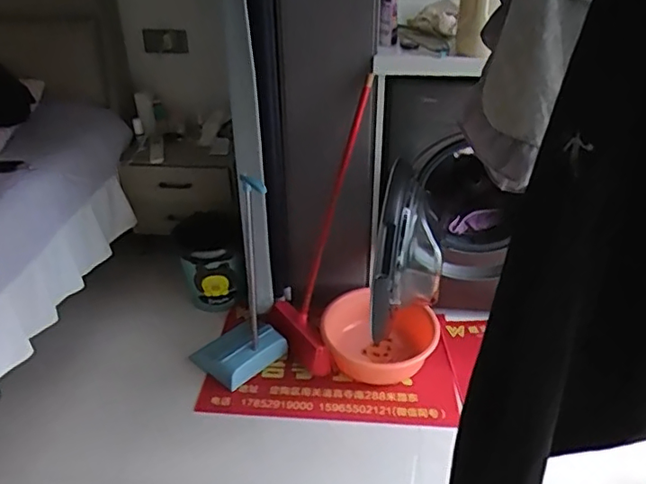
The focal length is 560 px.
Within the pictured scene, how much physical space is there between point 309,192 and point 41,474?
46.01 inches

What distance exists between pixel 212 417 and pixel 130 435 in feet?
0.781

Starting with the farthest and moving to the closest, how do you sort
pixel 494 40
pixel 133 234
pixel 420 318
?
1. pixel 133 234
2. pixel 420 318
3. pixel 494 40

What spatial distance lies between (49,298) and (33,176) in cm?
36.7

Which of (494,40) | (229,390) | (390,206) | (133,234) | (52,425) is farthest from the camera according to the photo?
(133,234)

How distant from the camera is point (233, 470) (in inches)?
63.08

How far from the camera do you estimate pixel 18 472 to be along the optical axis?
1454 millimetres

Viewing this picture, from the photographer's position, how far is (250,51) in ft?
5.898

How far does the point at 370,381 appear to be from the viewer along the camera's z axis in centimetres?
179.2

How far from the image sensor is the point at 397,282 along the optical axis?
1.470 m

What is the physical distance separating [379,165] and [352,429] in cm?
81.2

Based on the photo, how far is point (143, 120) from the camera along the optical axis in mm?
2153

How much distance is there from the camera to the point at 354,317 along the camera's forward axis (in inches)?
77.38

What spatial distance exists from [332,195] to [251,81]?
18.28 inches

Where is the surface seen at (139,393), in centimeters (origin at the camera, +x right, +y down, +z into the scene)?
(-56.0, 46.1, 171.8)

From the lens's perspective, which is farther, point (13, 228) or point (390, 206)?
point (13, 228)

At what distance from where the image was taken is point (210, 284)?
2.020 m

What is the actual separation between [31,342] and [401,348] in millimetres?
1143

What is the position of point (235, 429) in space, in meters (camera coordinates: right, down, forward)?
(-0.261, 0.559, 1.681)

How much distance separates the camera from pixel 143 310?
6.423 feet

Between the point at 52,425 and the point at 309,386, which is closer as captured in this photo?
the point at 52,425

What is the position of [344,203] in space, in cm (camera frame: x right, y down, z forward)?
(7.0, -12.6, 185.7)

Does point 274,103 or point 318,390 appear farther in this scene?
point 274,103
